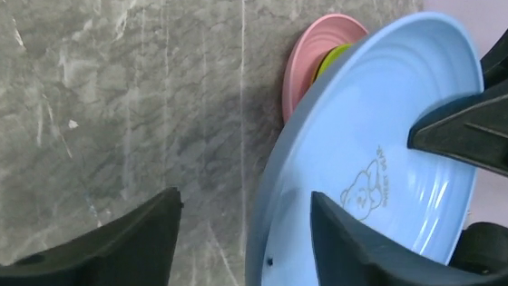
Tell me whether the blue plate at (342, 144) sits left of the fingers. no
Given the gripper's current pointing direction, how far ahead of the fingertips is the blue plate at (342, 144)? approximately 1.5 in
